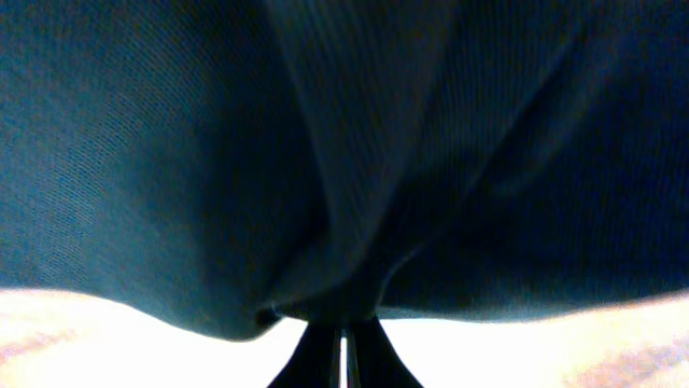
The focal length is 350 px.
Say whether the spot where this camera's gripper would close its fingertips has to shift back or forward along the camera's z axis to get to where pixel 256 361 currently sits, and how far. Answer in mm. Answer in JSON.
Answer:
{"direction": "forward", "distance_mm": 21}

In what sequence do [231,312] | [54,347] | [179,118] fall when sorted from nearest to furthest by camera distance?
[179,118], [231,312], [54,347]

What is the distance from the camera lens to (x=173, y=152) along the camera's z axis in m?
0.081

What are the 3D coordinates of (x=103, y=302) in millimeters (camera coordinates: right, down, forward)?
(-74, 34, 108)

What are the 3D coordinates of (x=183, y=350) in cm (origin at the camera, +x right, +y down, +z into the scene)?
(-5.3, 5.3, 11.6)

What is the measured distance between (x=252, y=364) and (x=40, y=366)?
0.085 m

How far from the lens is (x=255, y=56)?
0.226ft

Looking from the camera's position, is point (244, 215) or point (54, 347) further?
point (54, 347)

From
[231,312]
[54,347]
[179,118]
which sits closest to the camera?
[179,118]

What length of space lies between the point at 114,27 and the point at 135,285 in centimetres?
7.0

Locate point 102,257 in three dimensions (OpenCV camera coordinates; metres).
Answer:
(-0.067, 0.018, 0.097)

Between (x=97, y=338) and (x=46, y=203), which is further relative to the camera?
(x=97, y=338)

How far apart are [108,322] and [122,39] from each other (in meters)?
0.092

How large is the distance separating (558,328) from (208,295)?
0.322ft

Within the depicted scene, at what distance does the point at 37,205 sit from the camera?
90mm

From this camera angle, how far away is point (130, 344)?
11.8cm

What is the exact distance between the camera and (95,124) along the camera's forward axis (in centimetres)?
7.8

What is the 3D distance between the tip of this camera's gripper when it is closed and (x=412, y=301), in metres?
0.020

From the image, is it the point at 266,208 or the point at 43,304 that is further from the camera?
the point at 43,304

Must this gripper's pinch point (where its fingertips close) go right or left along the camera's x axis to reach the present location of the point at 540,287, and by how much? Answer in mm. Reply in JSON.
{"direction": "right", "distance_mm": 51}

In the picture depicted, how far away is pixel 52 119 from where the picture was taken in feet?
0.252

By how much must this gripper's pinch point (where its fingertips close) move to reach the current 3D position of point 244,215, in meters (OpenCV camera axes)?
(-0.024, -0.029, -0.007)

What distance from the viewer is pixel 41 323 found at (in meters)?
0.118

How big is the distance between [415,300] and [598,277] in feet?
0.148

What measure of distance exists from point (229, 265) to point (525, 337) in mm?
86

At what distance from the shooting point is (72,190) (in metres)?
0.088

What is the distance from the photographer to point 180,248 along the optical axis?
0.093 meters
